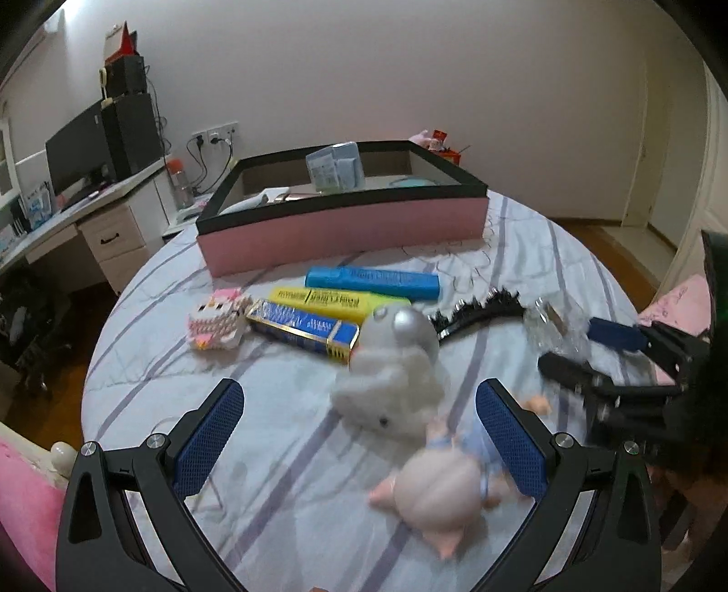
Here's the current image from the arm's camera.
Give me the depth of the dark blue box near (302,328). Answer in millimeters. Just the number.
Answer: 174
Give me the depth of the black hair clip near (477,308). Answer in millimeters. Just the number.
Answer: 186
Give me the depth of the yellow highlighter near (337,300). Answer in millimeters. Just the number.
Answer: 193
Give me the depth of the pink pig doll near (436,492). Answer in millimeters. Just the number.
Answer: 84
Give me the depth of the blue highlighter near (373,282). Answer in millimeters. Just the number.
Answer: 207
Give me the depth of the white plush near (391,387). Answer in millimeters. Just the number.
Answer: 108
